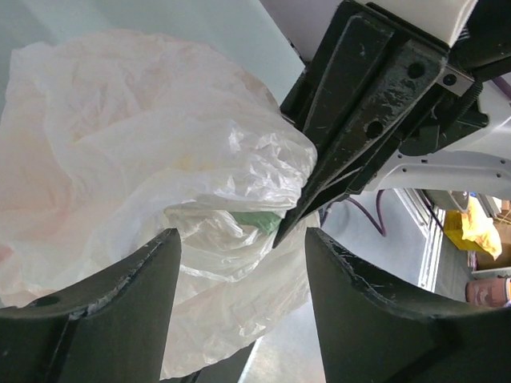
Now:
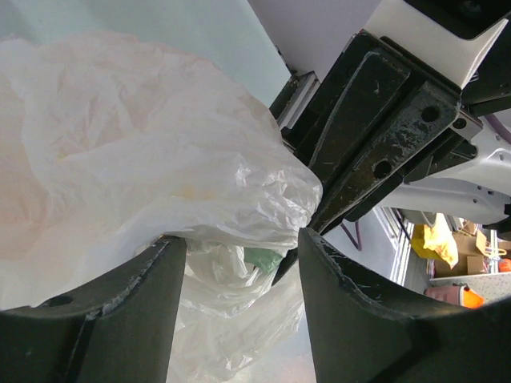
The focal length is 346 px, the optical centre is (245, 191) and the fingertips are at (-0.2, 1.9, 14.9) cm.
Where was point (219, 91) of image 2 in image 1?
[215, 69]
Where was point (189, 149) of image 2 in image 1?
[187, 121]
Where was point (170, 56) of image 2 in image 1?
[171, 44]
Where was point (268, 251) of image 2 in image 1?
[266, 213]
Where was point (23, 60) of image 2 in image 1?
[43, 60]
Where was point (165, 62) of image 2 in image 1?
[166, 49]
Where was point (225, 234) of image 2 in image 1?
[221, 200]
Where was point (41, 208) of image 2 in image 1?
[65, 195]
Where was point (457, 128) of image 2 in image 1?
[448, 85]
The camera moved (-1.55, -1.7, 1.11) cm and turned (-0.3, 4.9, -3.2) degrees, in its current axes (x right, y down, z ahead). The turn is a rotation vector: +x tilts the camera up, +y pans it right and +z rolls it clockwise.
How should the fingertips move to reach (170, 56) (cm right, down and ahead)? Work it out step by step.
Same point in image 1: (171, 44)
Lens distortion: small
With the camera's turn undone = (171, 44) rotated by (0.3, -4.9, 3.2) degrees = (148, 34)
Parallax in x = 148 − 170 = -22 px
Pixels from centre = 148 − 245 = -97 px
Depth = (focal length × move right − pixels from centre × move ahead) / parallax = (346 × (-1.55) − (-97) × 1.11) / (-22) = (-536.3 − (-107.67)) / (-22) = -428.63 / (-22) = 19.5 cm
Right of the camera = (x − centre x) × depth / focal length = (170 − 245) × 19.5 / 346 = -4.2 cm
Down from the camera = (y − centre y) × depth / focal length = (56 − 191) × 19.5 / 346 = -7.6 cm
Offset = (right, down, depth) − fingertips = (-4.2, -7.6, 19.5) − (-0.2, 1.9, 14.9) = (-4.0, -9.5, 4.6) cm
Between the fingers? no
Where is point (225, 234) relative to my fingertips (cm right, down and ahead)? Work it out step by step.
Same point in image 1: (221, 200)
Lens distortion: small
With the camera's turn undone = (221, 200) rotated by (0.3, -4.9, 3.2) degrees = (191, 196)
Parallax in y = 196 − 234 = -38 px
Pixels from centre = 196 − 191 = 5 px
Depth = (focal length × move down − pixels from centre × move ahead) / parallax = (346 × (-1.7) − 5 × 1.11) / (-38) = (-588.2 − 5.55) / (-38) = -593.75 / (-38) = 15.6 cm
Right of the camera = (x − centre x) × depth / focal length = (225 − 245) × 15.6 / 346 = -0.9 cm
Down from the camera = (y − centre y) × depth / focal length = (234 − 191) × 15.6 / 346 = 1.9 cm
Offset = (right, down, depth) − fingertips = (-0.9, 1.9, 15.6) − (-0.2, 1.9, 14.9) = (-0.7, 0.0, 0.7) cm
Between the fingers? yes
